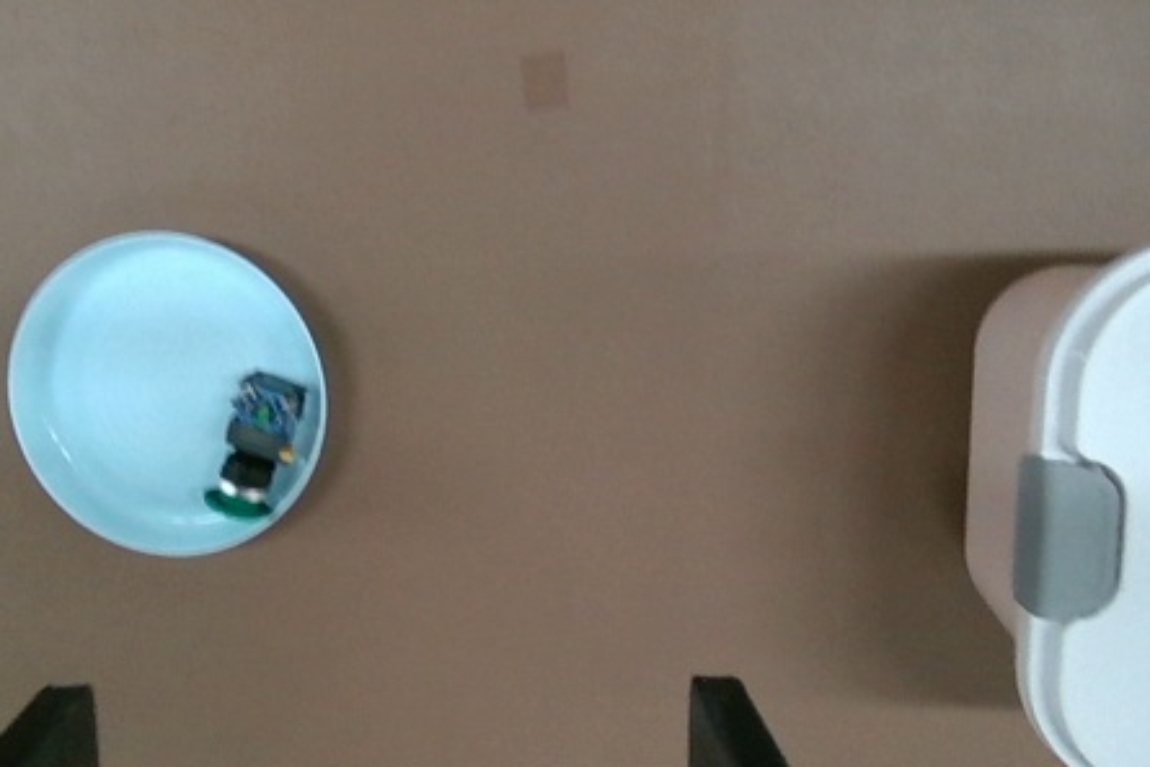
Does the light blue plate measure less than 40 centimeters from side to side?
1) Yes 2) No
1
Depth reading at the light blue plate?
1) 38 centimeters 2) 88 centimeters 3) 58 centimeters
3
